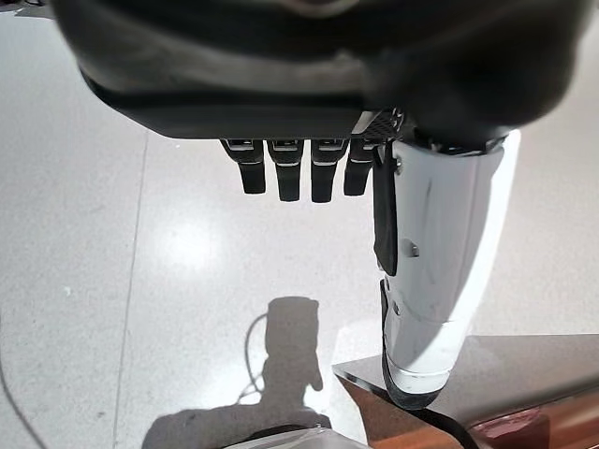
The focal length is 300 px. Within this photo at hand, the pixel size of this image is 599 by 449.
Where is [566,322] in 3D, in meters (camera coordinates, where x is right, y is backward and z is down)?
(0.505, -0.583, 0.197)

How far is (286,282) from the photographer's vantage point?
0.584 meters

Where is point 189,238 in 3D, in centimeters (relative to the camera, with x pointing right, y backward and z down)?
(-23.7, -61.7, 3.6)

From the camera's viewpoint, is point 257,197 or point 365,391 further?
point 257,197

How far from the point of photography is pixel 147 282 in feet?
1.860

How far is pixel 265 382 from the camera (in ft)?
1.632

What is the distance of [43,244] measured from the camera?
1.933 feet

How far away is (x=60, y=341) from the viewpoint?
508mm

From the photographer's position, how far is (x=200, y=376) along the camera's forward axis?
0.496m

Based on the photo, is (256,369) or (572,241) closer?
(256,369)

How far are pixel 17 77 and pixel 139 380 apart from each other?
2.873 ft

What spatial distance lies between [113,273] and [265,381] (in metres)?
0.344

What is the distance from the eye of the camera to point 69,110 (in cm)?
76.3

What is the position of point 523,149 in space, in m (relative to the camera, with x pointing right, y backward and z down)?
(0.563, -0.782, -0.184)

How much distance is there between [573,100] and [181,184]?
1130 millimetres

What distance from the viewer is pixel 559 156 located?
2.557 feet

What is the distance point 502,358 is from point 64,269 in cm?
82.3

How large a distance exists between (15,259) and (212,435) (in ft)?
1.608

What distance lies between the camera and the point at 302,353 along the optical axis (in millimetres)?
522

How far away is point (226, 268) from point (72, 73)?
735 mm
